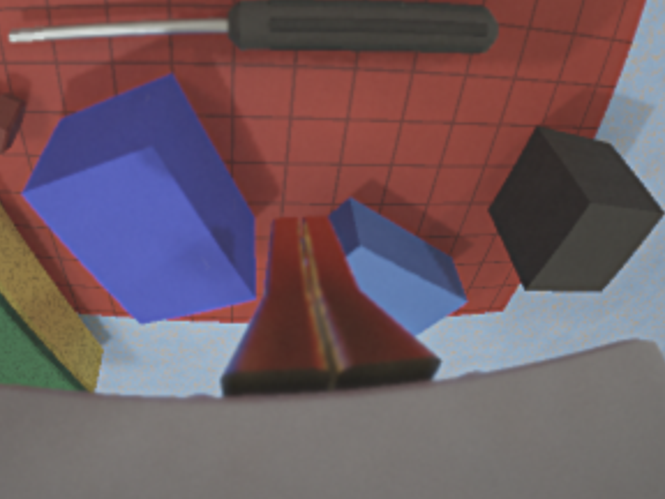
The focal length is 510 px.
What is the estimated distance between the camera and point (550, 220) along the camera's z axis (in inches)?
5.71

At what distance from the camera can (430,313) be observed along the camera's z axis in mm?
183

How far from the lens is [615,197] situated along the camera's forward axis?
5.34 inches

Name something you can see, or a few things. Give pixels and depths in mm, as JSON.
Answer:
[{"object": "block", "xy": [148, 204], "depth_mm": 113}, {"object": "screwdriver", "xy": [315, 26], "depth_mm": 106}, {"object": "cube", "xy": [571, 213], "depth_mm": 136}]

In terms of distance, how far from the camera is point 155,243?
0.406 ft

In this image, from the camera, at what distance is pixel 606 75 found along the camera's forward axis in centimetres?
14.2

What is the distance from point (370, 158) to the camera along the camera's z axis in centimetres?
15.4

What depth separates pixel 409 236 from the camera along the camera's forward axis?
17.9 cm

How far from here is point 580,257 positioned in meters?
0.147
